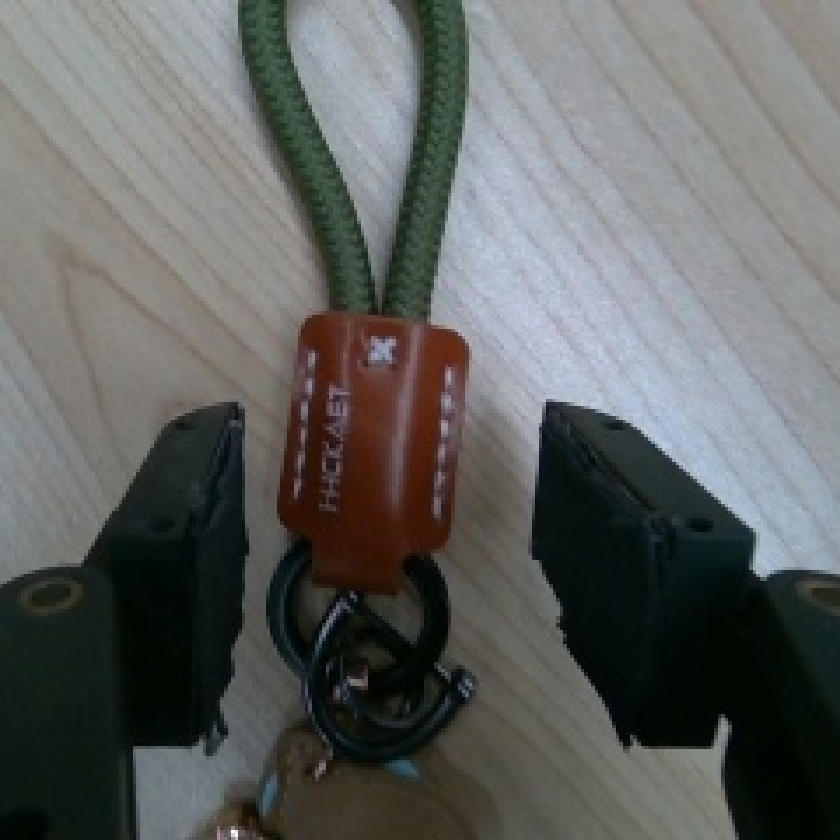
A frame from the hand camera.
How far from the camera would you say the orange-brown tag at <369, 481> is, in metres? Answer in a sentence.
The orange-brown tag at <369, 481> lies at roughly 0.107 m from the camera.
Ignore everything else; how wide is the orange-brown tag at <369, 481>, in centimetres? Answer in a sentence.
The orange-brown tag at <369, 481> is roughly 2.4 cm across.
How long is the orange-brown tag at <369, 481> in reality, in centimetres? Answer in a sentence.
Taking its longest dimension, the orange-brown tag at <369, 481> measures about 3.9 cm.
